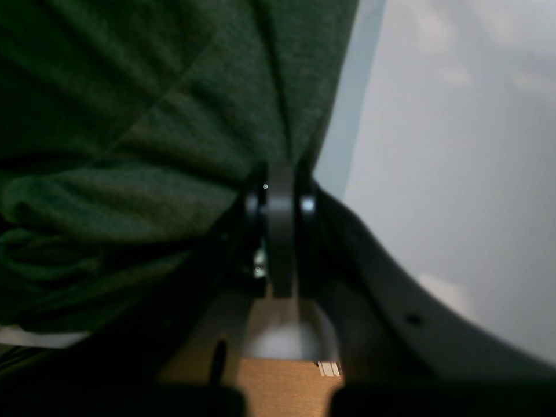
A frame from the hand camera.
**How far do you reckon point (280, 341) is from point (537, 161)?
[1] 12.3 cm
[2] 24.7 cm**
1

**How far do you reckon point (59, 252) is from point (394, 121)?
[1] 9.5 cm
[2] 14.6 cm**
2

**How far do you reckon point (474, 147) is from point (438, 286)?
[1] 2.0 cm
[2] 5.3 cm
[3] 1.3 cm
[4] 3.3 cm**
2

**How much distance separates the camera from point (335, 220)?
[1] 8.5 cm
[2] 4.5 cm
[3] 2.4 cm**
1

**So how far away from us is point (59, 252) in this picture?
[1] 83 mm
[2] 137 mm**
2

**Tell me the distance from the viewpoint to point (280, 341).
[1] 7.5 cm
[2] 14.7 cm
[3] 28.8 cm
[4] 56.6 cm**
2

